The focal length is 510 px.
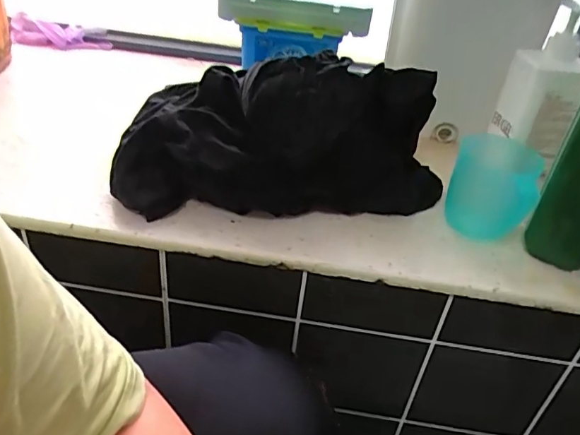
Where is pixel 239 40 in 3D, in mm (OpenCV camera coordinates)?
(-80, -281, 801)

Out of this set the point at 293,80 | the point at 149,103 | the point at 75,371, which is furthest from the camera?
the point at 149,103

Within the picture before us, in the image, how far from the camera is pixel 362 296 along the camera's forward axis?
1.710 ft

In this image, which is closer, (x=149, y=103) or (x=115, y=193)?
(x=115, y=193)

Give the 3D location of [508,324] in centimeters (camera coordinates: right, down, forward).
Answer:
(22.4, 11.0, 51.9)

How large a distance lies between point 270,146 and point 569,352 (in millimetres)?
379

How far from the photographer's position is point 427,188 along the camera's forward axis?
23.20 inches

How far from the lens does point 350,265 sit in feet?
1.647

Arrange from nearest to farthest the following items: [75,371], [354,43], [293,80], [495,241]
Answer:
[75,371], [293,80], [495,241], [354,43]

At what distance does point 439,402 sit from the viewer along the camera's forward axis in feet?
1.979

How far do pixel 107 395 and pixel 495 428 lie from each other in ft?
1.645

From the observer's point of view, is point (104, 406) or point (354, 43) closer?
point (104, 406)

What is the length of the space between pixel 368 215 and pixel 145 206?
0.244 meters

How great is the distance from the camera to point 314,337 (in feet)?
1.860

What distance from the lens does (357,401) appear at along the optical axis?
61.9cm

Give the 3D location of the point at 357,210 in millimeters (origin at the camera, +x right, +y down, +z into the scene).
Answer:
(77, -8, 576)

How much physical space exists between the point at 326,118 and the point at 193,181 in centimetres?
15.6

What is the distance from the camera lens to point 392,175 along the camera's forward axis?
56.1cm

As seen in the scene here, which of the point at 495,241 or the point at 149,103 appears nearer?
the point at 495,241

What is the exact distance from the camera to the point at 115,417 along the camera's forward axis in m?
0.302

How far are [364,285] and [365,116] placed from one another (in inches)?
6.86

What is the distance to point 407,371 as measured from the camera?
58.0 cm

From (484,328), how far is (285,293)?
0.211 m
